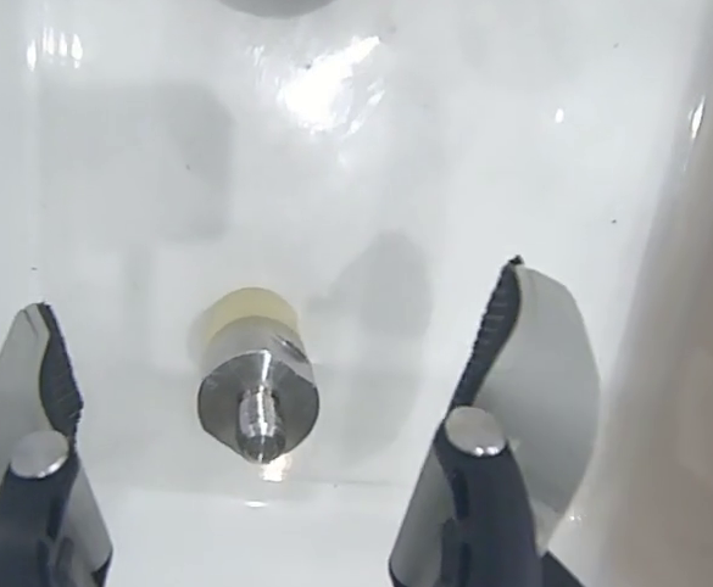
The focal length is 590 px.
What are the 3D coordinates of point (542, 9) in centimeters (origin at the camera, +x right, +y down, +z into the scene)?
(4.6, -7.0, 14.8)

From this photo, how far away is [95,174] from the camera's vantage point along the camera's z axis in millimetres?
139

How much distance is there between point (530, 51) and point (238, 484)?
5.69 inches

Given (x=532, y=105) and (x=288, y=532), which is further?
(x=288, y=532)

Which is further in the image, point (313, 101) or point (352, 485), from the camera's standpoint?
point (352, 485)

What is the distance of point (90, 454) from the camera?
16.1 cm

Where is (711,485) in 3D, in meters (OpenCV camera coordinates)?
(0.089, 0.048, 0.154)

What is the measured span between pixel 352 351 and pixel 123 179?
0.253 feet

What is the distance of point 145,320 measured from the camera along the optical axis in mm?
152

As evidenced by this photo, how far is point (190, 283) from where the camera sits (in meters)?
0.152

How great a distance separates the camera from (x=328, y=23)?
14.0 cm

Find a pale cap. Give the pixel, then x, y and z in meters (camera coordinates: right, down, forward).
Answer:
[248, 306], at (-0.029, 0.003, 0.151)

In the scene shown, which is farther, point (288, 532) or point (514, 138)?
point (288, 532)

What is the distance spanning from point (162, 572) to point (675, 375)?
0.539 ft

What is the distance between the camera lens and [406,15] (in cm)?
14.3

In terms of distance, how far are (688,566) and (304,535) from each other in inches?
4.20

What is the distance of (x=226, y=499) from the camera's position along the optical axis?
17.4cm

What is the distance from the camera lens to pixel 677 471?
6.54 inches
